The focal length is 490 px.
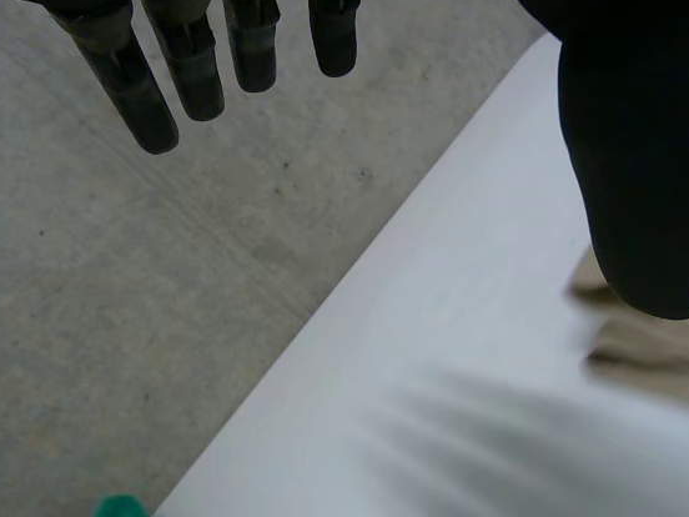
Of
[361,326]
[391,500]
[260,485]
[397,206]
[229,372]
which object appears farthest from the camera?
[397,206]

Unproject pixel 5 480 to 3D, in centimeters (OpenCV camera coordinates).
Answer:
(-37.6, 24.6, 54.1)

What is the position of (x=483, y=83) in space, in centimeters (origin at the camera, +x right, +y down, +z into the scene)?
(23.7, -29.9, 83.2)

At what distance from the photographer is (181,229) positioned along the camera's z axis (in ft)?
2.055

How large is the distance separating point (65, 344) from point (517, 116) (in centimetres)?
62.6

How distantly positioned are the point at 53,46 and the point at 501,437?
63.3 cm

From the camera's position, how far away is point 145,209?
61.0 centimetres

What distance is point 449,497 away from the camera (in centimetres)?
27.1

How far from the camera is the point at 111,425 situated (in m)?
0.584

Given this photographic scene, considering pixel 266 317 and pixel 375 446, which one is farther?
pixel 266 317

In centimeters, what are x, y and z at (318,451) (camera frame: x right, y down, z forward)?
(-2.1, 16.0, 40.6)

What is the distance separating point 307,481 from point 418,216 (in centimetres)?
37.9

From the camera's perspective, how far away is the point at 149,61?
0.617 m

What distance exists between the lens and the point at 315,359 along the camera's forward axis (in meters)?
0.562

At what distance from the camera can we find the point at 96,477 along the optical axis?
1.889 ft

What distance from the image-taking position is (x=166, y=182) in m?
0.621

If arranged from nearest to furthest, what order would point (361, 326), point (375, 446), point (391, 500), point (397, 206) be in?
1. point (391, 500)
2. point (375, 446)
3. point (361, 326)
4. point (397, 206)

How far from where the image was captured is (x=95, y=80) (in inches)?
23.34

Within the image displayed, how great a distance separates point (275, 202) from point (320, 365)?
0.248 metres

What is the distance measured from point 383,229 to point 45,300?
1.473ft

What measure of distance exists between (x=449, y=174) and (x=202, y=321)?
389 millimetres

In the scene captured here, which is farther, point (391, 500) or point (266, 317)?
point (266, 317)

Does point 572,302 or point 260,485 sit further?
point 260,485
